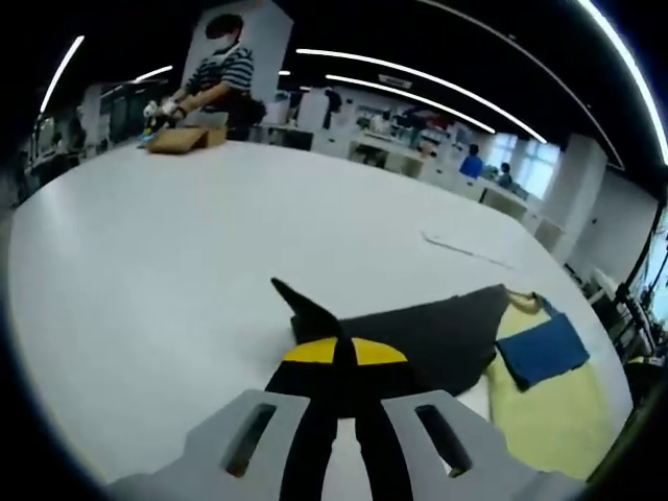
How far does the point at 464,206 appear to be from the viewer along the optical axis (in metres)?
0.790

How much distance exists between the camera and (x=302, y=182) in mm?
570

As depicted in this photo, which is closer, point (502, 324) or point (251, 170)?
point (502, 324)

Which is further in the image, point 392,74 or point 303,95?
point 392,74

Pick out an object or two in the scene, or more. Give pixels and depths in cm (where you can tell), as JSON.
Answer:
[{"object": "blue sleeve", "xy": [543, 350]}, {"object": "dark grey sleeve", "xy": [428, 334], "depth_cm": 22.8}, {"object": "cardboard box", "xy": [188, 138], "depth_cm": 63.1}]

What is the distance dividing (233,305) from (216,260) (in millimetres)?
81

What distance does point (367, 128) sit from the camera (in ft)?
16.864

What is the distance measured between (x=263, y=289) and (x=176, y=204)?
295 millimetres

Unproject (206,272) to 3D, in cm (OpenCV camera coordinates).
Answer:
(-16.7, 3.3, 23.2)

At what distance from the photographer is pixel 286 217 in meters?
0.388

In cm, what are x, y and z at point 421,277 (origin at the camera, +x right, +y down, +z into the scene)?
(12.1, 4.8, 32.7)

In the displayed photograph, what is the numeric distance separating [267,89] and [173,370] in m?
3.212

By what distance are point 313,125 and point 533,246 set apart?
2180 millimetres

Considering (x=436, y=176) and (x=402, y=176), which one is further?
(x=436, y=176)

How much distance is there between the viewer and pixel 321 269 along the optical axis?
0.957 ft

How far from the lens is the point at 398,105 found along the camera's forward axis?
5.095m

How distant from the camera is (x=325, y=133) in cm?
204.3

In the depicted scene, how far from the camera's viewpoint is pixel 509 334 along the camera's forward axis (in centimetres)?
24.0
